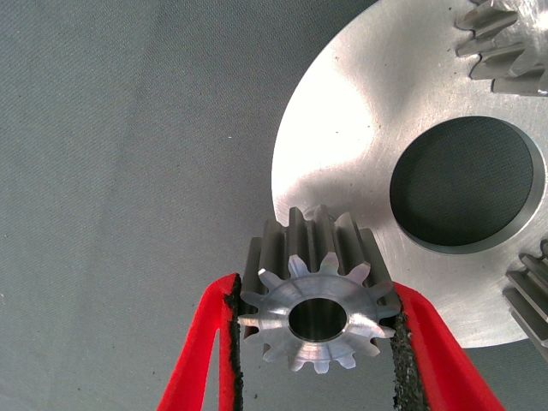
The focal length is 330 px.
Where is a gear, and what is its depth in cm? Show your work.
Pixel: (317, 317)
Endpoints: (315, 368), (327, 214)
Apparent size = √((327 − 315)² + (368 − 214)²) = 154 px
True size ≈ 4.2 cm
Depth = focal length × true size ÷ apparent size = 330 × 4.2 ÷ 154 = 9.0 cm
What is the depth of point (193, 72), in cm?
12.1
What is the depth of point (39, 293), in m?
0.17
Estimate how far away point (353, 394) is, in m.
0.16
